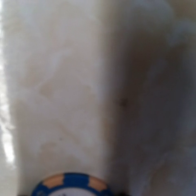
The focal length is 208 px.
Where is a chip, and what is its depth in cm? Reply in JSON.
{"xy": [71, 185], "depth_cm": 8.6}
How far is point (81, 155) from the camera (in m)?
0.084
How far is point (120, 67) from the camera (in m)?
0.072
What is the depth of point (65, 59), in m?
0.071
